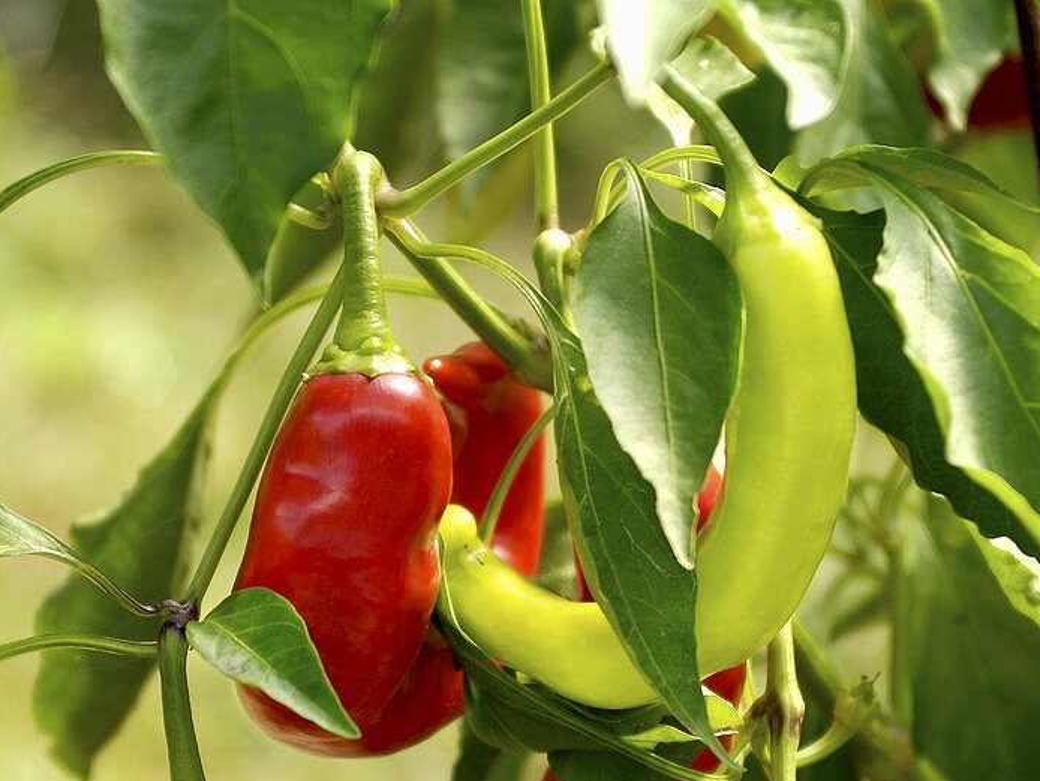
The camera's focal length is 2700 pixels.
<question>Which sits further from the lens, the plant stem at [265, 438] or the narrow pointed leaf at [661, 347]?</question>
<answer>My answer is the plant stem.</answer>
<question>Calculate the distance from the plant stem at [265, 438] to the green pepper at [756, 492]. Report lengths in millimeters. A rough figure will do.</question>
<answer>~121 millimetres</answer>
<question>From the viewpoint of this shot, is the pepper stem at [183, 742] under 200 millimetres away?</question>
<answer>No</answer>
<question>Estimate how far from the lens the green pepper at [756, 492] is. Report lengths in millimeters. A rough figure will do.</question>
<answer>Depth: 500 millimetres.</answer>
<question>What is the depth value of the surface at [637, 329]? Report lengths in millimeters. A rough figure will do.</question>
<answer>Roughly 491 millimetres from the viewpoint.</answer>
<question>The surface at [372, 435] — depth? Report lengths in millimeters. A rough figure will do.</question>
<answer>555 millimetres, roughly.</answer>
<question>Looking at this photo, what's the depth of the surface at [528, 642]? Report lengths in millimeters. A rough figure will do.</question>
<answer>564 millimetres.</answer>
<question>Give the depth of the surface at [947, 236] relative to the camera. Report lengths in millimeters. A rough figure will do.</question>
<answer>That's 511 millimetres.</answer>
